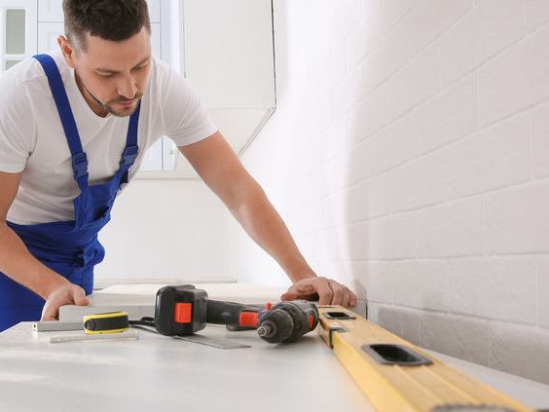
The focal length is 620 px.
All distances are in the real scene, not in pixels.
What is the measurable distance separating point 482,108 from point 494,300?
275mm

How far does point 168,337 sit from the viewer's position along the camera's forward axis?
0.98 metres

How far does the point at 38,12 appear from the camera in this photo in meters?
3.53

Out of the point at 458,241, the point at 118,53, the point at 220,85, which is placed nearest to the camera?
the point at 458,241

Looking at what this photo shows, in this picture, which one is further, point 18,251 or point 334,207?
point 334,207

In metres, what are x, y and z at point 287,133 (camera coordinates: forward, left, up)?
(2.23, -0.04, 0.26)

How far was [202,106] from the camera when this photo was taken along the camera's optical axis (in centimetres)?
171

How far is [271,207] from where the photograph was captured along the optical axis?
61.8 inches

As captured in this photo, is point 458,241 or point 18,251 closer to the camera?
point 458,241

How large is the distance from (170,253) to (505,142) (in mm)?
3295

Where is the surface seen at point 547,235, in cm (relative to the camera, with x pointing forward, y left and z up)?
(79, -33, -3)

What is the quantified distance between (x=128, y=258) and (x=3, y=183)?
2523mm

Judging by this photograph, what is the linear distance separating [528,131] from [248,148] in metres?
2.39

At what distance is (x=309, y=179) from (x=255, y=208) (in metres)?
0.44

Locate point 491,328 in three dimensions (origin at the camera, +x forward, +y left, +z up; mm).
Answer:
(932, -309, -175)

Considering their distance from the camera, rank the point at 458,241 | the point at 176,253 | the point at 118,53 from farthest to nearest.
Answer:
the point at 176,253 > the point at 118,53 > the point at 458,241

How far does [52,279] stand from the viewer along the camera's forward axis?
1.31 meters

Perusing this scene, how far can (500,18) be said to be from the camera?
86 centimetres

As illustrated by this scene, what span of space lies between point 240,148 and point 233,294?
1.71 metres

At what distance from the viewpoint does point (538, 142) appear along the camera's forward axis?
79 centimetres

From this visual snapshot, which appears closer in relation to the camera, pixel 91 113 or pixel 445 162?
pixel 445 162

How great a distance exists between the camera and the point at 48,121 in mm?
1473

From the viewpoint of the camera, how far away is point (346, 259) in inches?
64.3
